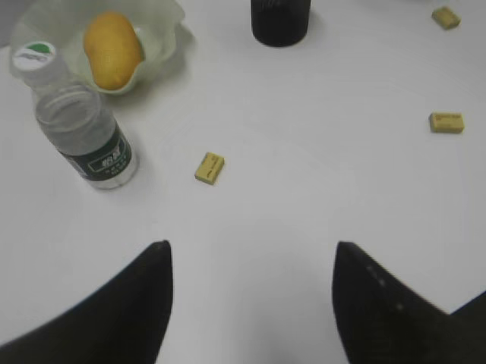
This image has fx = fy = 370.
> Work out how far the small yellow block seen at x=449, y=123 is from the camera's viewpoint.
41.4 centimetres
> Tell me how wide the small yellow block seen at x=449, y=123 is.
2.2 centimetres
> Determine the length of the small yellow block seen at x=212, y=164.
3.4 centimetres
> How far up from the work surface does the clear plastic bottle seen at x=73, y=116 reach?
16.8 centimetres
